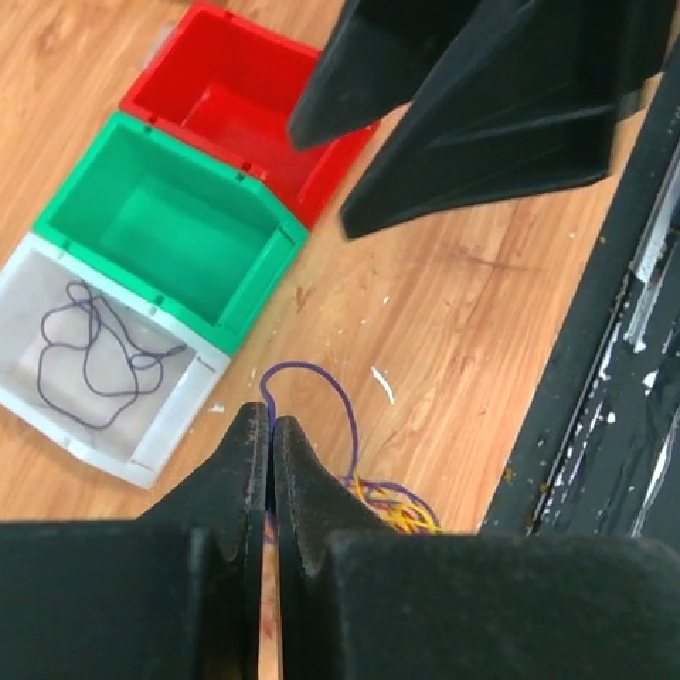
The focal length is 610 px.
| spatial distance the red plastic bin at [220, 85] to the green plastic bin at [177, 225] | 14.5 cm |
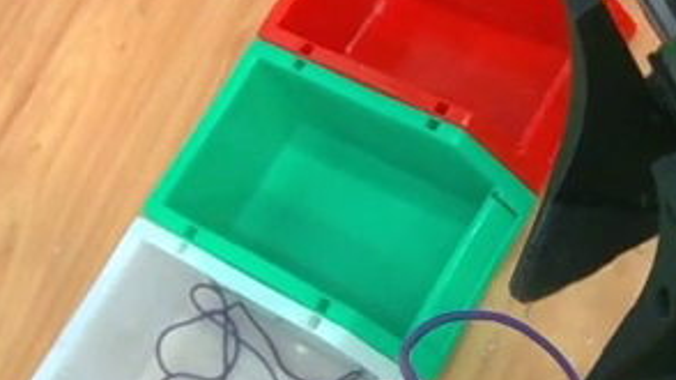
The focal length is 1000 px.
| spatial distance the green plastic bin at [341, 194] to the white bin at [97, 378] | 18.0 cm |
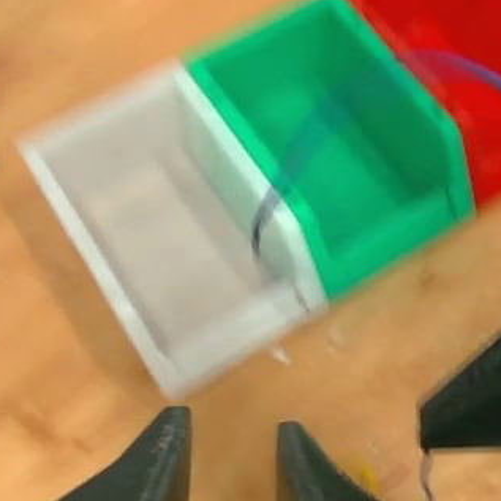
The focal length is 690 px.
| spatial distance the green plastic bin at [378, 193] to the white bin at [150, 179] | 16.9 cm |
